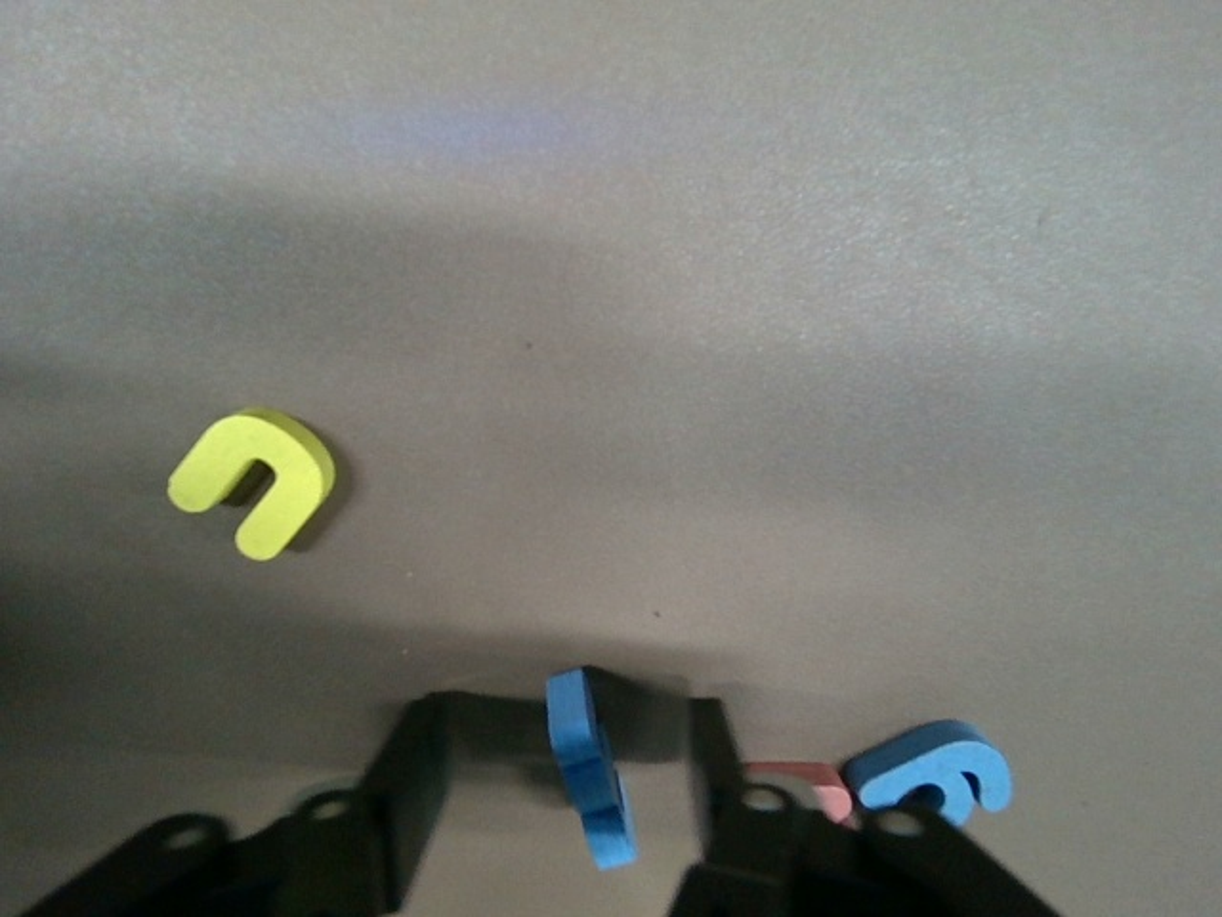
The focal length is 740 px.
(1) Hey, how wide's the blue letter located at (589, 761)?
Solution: 0.010 meters
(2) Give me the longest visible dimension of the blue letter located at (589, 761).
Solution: 0.038 meters
